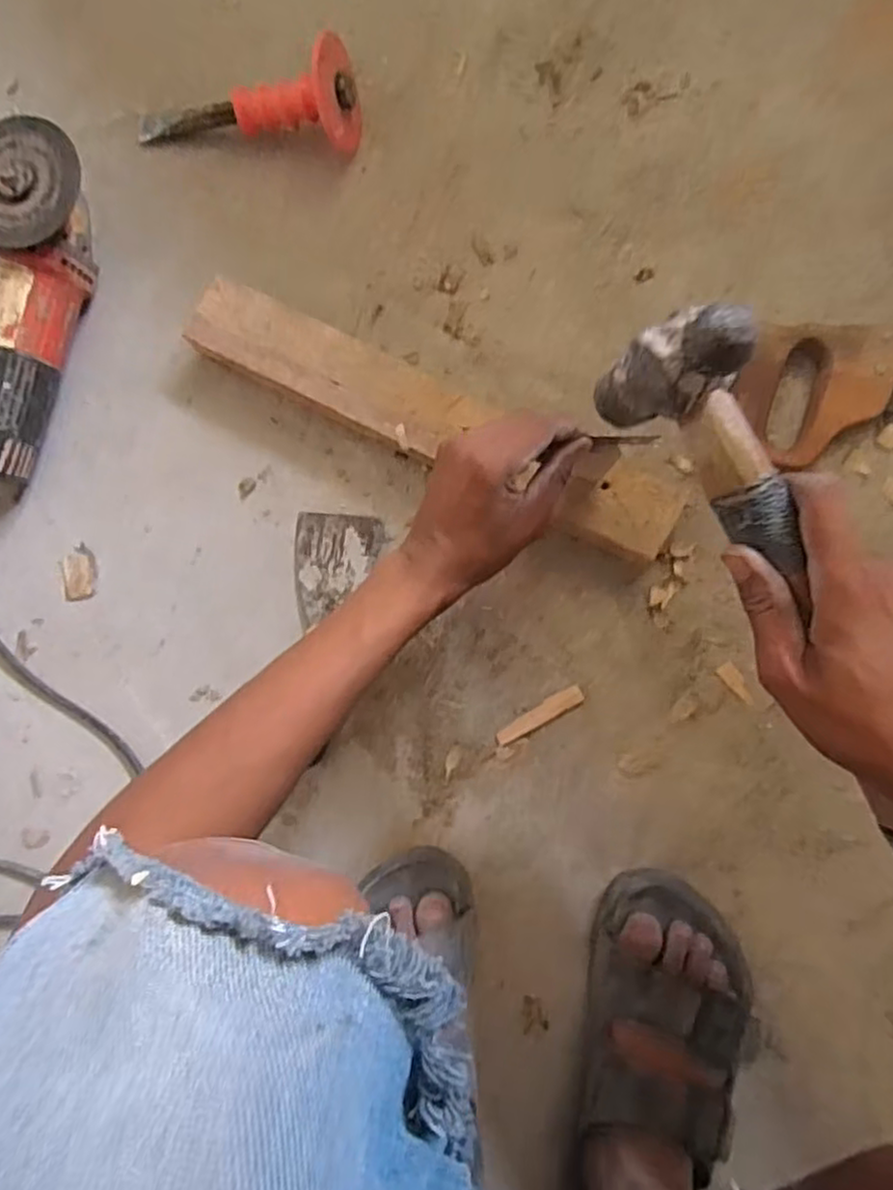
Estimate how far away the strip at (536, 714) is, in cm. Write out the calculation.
Endpoints: (496, 741), (582, 691)
Physical size ≈ 7.7 cm
Apparent size = √((582 - 496)² + (741 - 691)²) = 99 px
Focal length ≈ 690 px
Depth = focal length × physical size / apparent size = 690 × 7.7 / 99 = 53.7 cm
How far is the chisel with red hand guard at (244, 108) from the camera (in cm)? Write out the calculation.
Endpoints: (141, 126), (361, 136)
Physical size ≈ 18.2 cm
Apparent size = √((361 - 141)² + (136 - 126)²) = 220 px
Depth = focal length × physical size / apparent size = 690 × 18.2 / 220 = 57.1 cm
